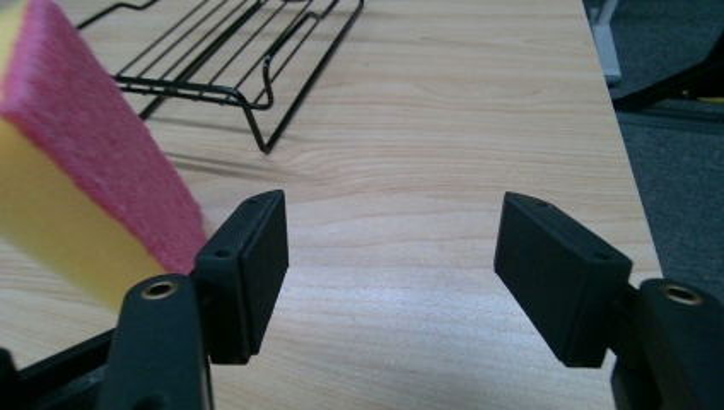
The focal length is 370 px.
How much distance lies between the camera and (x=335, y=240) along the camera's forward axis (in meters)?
0.179

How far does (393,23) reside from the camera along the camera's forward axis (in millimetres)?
305

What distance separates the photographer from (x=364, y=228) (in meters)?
0.182

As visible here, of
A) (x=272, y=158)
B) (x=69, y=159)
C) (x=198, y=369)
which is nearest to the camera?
(x=198, y=369)

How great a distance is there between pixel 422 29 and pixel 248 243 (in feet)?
0.887

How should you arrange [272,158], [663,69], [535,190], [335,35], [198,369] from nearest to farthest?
[198,369] < [535,190] < [272,158] < [335,35] < [663,69]

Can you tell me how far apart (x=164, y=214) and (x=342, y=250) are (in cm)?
7.6

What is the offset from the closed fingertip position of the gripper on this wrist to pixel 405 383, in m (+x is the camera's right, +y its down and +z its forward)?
(0.008, 0.060, 0.025)

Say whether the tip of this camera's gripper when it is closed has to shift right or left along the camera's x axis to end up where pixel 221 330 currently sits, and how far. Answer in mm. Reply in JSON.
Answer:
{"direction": "left", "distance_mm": 36}

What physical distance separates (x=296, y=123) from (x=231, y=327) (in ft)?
0.596

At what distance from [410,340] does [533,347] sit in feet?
0.152

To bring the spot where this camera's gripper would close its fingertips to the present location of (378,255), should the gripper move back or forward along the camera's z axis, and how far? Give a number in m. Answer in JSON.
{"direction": "forward", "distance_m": 0.060}

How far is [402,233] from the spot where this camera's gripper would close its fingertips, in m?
0.067

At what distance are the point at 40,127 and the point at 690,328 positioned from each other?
0.427 feet

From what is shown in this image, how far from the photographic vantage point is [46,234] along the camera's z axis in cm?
10.0

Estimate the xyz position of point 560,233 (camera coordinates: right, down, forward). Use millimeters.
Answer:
(43, 6, 80)

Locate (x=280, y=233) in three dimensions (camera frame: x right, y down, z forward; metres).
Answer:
(-0.022, 0.008, 0.103)

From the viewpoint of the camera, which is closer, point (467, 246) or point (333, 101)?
point (467, 246)

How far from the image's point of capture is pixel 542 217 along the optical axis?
87 mm

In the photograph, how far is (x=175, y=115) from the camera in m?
0.258

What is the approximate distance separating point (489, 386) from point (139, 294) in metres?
0.121

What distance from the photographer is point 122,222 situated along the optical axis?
0.108 meters

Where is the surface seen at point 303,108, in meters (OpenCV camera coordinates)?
(-0.039, -0.064, 0.246)

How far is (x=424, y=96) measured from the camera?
0.240m

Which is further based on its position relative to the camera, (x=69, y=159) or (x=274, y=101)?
(x=274, y=101)

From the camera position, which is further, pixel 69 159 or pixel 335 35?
pixel 335 35

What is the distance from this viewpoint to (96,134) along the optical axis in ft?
0.353
